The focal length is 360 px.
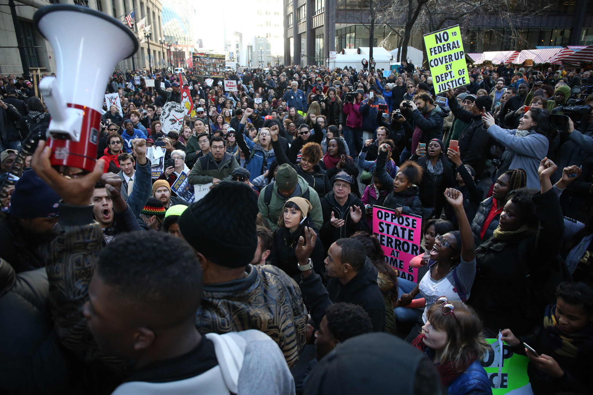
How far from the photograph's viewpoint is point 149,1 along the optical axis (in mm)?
54469

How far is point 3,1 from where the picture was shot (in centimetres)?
1931

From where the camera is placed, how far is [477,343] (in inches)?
86.6

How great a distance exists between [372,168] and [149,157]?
11.2 ft

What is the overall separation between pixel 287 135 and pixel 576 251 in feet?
18.7

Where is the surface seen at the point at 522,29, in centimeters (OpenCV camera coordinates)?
(2898, -2151, 4559)

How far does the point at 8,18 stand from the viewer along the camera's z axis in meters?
20.0

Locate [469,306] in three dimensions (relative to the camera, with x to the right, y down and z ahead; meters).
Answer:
(1.20, 0.76, 2.46)

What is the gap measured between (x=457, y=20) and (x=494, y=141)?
112 feet

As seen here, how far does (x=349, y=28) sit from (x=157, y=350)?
5614 centimetres

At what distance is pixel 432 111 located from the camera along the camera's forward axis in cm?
648

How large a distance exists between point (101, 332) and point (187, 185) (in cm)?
445

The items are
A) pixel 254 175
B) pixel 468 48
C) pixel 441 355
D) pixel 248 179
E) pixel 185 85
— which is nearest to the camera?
pixel 441 355

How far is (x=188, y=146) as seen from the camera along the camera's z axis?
7035 mm

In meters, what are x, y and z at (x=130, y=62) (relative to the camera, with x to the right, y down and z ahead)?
(-20.24, -16.42, 43.31)

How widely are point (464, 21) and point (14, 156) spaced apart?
44737 millimetres

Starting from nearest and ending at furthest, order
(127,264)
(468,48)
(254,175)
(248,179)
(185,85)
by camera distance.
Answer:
1. (127,264)
2. (248,179)
3. (254,175)
4. (185,85)
5. (468,48)

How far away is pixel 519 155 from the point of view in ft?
15.1

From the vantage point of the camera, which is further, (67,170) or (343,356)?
(67,170)

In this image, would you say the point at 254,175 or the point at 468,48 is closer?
the point at 254,175

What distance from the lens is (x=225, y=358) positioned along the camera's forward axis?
3.51 ft

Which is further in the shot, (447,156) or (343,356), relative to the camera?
(447,156)

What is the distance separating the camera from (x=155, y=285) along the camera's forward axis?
0.99m
